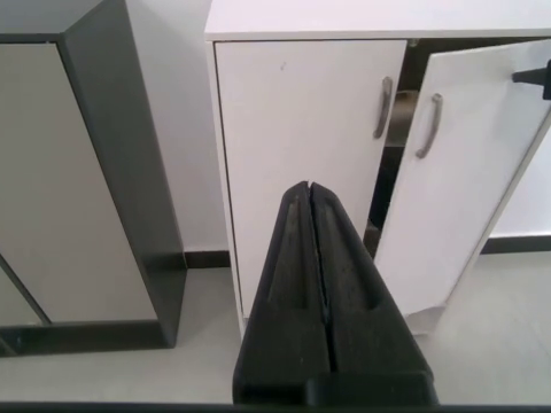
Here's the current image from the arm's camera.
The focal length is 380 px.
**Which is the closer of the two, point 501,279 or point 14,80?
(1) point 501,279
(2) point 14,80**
(2)

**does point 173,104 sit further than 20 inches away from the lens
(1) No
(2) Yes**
(2)

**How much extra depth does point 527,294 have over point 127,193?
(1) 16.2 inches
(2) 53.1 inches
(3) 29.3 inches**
(1)

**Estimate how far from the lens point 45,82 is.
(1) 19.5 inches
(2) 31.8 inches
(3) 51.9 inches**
(1)

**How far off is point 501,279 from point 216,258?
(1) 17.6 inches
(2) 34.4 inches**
(2)

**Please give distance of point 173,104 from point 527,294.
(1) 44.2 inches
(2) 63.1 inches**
(1)

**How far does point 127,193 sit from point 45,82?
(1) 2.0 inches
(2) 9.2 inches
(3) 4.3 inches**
(2)

